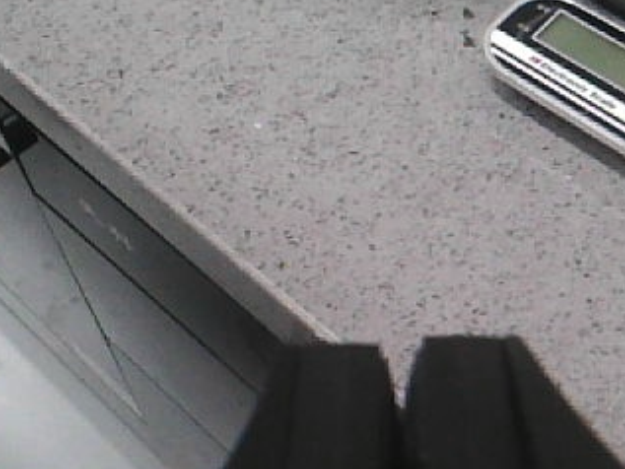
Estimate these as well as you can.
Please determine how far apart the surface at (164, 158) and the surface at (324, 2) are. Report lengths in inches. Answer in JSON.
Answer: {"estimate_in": 4.3}
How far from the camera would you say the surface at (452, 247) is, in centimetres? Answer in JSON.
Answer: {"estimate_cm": 37.0}
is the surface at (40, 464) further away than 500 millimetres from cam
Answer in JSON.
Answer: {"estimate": true}
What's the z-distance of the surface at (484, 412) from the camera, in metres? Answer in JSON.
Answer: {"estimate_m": 0.098}
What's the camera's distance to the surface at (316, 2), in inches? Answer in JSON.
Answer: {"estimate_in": 17.4}
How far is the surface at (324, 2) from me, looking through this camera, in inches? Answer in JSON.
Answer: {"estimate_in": 17.4}
